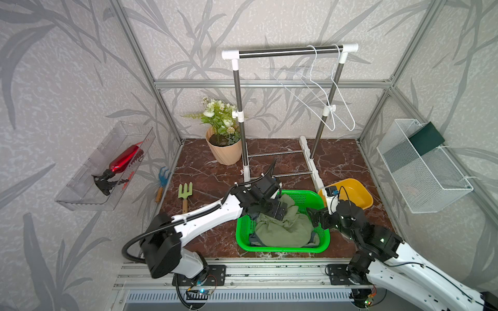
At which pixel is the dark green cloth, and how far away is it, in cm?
(421, 140), 74.8 cm
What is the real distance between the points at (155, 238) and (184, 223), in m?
0.086
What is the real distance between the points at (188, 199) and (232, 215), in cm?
52.6
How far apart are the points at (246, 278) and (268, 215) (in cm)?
28.0
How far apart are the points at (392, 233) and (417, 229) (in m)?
0.459
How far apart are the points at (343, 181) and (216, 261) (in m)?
0.693
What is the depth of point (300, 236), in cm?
76.2
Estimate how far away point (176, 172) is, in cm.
107.5
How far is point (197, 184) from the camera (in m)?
1.022
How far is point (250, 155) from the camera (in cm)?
112.8
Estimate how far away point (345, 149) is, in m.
1.186
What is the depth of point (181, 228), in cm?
43.6
